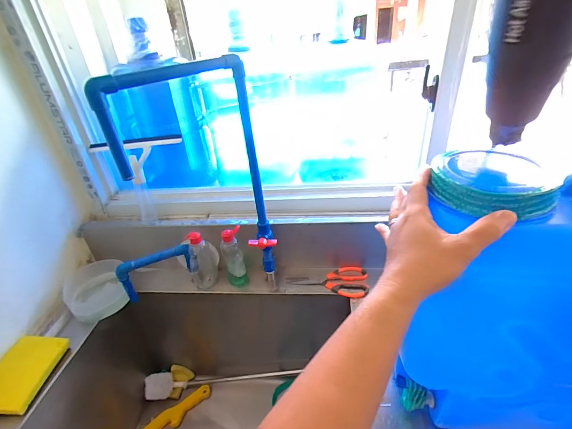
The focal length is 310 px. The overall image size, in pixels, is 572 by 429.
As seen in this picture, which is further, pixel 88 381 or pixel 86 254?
pixel 86 254

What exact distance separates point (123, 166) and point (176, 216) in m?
0.445

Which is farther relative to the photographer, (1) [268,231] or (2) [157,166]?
(2) [157,166]

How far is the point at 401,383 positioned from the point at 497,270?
0.268 meters

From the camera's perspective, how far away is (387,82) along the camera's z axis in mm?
839

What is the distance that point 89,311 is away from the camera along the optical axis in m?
0.755

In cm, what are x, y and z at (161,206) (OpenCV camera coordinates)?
(-35.2, -2.2, 88.9)

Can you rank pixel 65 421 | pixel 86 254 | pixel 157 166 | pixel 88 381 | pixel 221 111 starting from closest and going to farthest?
pixel 65 421 → pixel 88 381 → pixel 86 254 → pixel 221 111 → pixel 157 166

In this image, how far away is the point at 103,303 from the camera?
777mm

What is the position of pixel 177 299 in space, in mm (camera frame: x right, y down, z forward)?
(-331, 260, 960)

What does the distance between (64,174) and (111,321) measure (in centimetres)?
40.2

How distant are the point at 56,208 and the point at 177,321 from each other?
18.43 inches

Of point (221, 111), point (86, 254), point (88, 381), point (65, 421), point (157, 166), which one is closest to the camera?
point (65, 421)

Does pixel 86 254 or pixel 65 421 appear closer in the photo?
pixel 65 421

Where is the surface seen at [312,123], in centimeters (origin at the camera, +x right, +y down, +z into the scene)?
(8.0, -27.8, 95.8)

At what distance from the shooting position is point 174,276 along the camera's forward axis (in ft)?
2.962

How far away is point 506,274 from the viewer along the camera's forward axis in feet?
1.080

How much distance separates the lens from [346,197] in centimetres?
85.3

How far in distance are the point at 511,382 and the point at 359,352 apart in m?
0.248

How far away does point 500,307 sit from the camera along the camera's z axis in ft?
1.099

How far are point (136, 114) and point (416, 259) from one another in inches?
37.27

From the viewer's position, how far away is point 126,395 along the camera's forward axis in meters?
0.843

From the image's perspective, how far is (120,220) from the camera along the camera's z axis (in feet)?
3.125
